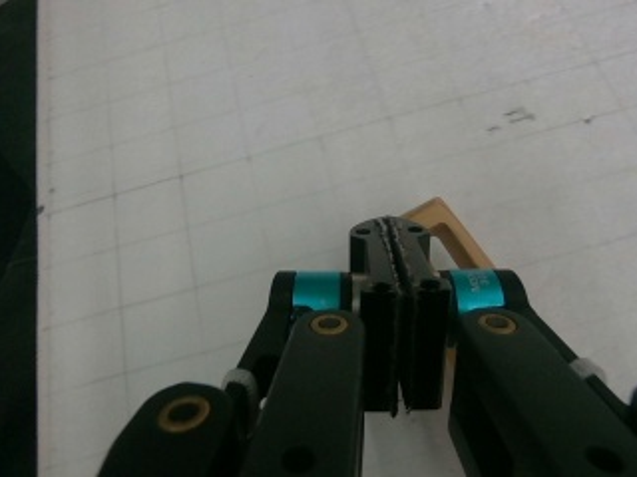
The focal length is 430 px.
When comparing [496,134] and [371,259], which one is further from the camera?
[496,134]

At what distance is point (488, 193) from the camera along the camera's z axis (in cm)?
12.9

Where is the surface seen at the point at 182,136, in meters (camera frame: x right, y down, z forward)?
(-0.047, -0.036, 0.153)

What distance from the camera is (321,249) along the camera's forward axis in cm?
13.1

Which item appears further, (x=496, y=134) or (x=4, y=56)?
(x=4, y=56)

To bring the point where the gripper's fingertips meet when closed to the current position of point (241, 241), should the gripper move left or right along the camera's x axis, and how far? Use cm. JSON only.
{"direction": "left", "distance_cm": 3.8}

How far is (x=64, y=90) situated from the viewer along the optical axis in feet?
0.55

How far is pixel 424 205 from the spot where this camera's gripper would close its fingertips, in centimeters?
2.9

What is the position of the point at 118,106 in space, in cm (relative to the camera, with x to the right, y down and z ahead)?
(-7.3, -4.8, 16.1)

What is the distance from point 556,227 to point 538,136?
3.1 cm

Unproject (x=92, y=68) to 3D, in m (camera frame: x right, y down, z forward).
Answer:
(-0.086, -0.065, 0.169)

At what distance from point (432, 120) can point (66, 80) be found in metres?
0.14

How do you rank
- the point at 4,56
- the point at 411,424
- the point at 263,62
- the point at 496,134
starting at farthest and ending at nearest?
the point at 4,56 → the point at 263,62 → the point at 496,134 → the point at 411,424

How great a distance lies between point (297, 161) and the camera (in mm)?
142

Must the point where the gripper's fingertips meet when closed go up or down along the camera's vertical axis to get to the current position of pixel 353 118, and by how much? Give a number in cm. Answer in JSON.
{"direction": "up", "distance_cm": 4.7}

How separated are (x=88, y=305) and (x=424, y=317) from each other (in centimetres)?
10.8

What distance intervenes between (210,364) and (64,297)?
0.05m

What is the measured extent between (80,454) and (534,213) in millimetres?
145

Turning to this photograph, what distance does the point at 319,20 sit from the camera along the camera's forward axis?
0.529 feet

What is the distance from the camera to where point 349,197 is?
0.14 metres

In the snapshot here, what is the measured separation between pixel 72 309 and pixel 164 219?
3.8cm

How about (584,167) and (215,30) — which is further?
(215,30)

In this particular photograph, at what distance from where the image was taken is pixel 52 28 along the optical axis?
0.18 metres

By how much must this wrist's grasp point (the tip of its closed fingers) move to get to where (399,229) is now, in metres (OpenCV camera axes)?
(0.004, -0.008, -0.015)

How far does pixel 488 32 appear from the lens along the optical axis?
14.9cm

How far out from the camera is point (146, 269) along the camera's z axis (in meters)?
0.14

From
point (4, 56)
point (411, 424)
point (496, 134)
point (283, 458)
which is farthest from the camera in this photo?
point (4, 56)
